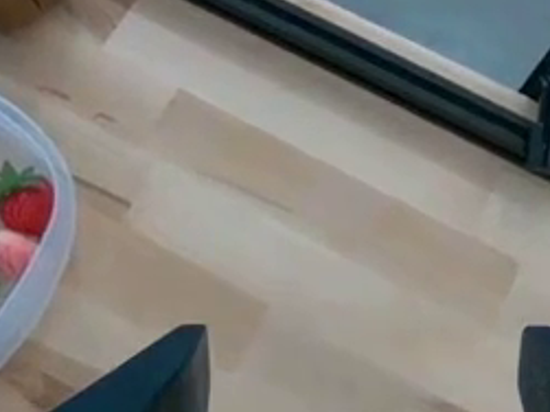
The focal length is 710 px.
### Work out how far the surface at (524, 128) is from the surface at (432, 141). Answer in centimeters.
5.2

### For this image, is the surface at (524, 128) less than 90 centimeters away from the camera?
yes

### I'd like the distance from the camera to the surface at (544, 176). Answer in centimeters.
39.8

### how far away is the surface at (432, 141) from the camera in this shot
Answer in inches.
16.2

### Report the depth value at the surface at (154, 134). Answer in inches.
16.5

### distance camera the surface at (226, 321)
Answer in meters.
0.383

